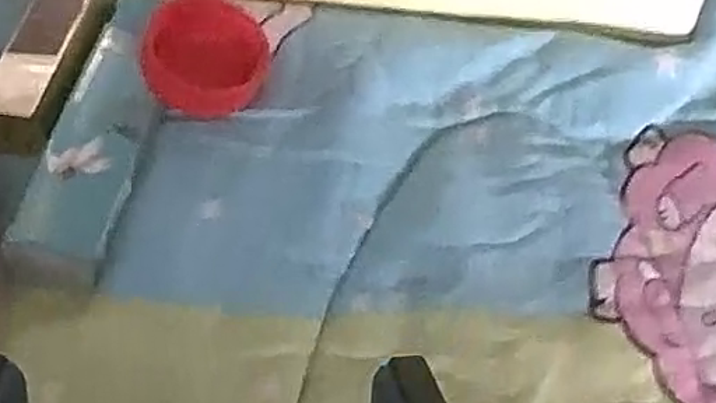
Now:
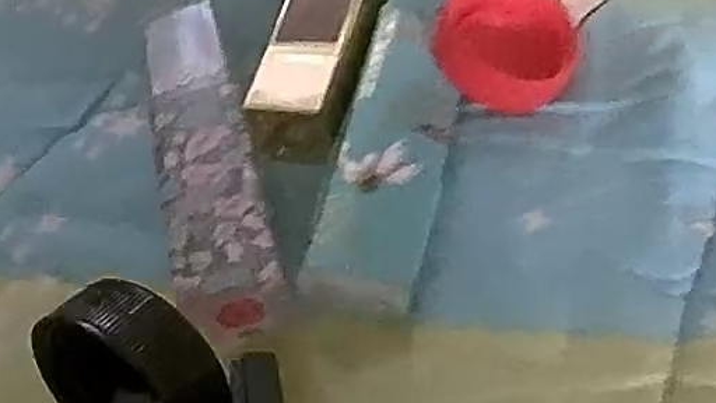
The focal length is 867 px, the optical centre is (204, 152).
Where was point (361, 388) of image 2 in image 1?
[44, 346]
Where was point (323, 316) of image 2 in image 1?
[21, 285]
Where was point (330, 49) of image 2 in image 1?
[51, 60]
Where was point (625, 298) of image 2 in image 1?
[280, 279]
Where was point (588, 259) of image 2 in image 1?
[250, 245]
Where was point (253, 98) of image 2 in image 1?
out of view
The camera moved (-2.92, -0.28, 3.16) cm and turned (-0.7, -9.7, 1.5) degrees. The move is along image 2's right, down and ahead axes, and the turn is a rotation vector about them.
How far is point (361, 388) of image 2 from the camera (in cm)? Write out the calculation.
Match in image 1: (44, 346)
Lens distortion: too large to triangulate
Estimated depth ~ 14.6 cm
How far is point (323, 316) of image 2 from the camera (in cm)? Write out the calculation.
Match in image 1: (21, 285)
Lens distortion: small
Corrected for the turn = (21, 285) rotated by (0.7, 9.7, -1.5) degrees = (174, 274)
Shift in x = 174 - 323 = -149 px
Pixels from centre = 174 - 204 = -30 px
Depth = (focal length * move right - pixels from centre * move ahead) / shift = (867 * (-2.92) - (-30) * 3.16) / (-149) = (-2531.64 - (-94.8)) / (-149) = -2436.84 / (-149) = 16.4 cm
